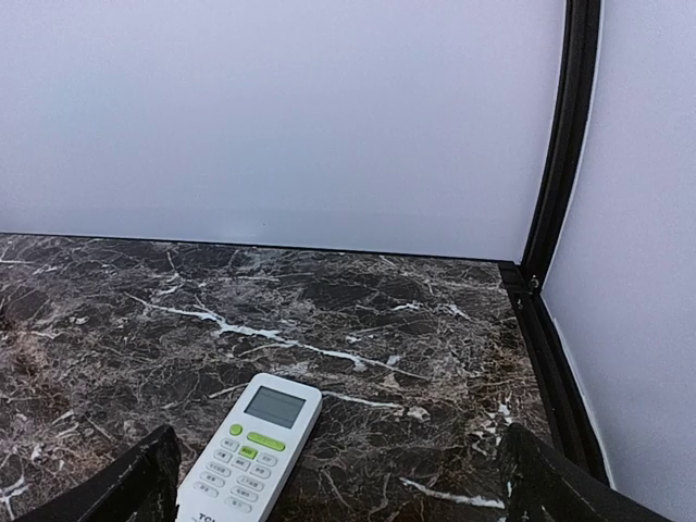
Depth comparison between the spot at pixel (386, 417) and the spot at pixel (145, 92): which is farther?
The spot at pixel (145, 92)
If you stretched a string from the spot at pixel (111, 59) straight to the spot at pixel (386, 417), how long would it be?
Approx. 52.3 centimetres
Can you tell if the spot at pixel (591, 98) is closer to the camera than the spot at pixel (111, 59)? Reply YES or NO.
YES
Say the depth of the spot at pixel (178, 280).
Approx. 39.9 centimetres
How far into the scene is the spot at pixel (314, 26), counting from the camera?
Approx. 34.9 centimetres
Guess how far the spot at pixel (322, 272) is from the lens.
Approx. 41.2 centimetres
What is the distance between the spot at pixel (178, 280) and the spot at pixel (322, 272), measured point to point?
Approx. 16.5 centimetres
